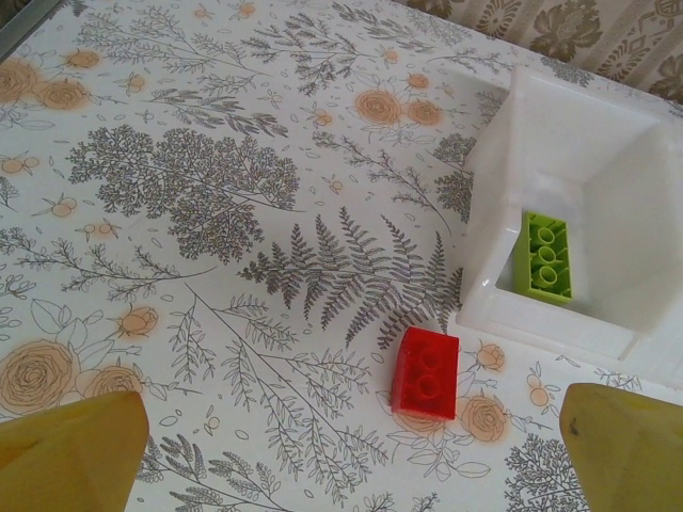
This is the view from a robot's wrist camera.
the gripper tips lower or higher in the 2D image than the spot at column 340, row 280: lower
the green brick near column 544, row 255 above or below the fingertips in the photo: above
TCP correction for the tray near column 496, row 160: right by 3.8in / up by 0.4in
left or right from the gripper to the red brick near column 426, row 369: right
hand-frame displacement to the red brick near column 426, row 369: right by 1.8in / down by 3.6in / forward by 4.7in
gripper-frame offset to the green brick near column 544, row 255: right by 5.5in / down by 2.2in / forward by 7.8in
